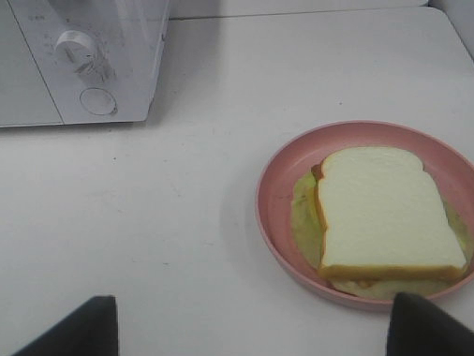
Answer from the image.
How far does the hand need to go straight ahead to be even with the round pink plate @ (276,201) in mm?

315mm

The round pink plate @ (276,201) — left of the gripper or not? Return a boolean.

false

